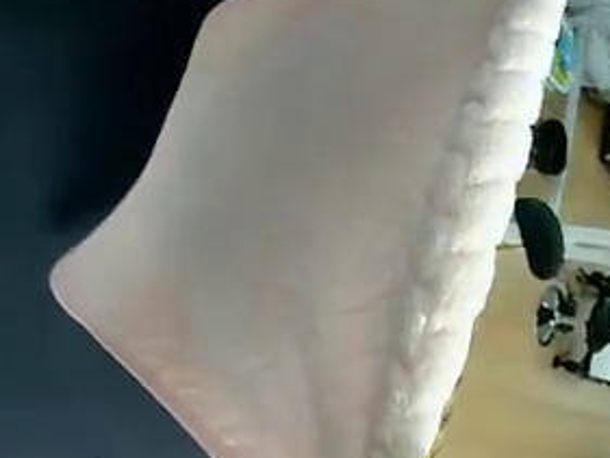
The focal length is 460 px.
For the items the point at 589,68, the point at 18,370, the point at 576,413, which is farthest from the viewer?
the point at 576,413

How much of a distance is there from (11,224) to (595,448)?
3.99 metres

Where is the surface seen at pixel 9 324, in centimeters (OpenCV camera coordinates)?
(-30.2, 7.7, 38.4)

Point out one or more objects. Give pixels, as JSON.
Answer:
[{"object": "towel", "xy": [337, 211]}]

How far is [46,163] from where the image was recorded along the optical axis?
404mm

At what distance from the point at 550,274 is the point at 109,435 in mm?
1246

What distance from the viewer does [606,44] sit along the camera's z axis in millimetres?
2011

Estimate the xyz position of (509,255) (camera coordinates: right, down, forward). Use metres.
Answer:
(0.958, 0.104, 2.009)

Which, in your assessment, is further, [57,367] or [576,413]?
[576,413]

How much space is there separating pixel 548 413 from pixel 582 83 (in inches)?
78.54

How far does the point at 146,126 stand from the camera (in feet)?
1.49

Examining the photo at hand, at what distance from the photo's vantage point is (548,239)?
118.3 cm

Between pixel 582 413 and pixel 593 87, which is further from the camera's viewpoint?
pixel 582 413

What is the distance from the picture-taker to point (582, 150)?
2.33 m

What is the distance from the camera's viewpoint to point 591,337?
2.04 m

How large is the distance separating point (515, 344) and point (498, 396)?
0.930ft

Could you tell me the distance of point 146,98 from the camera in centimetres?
45.4

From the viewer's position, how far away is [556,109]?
6.798 feet
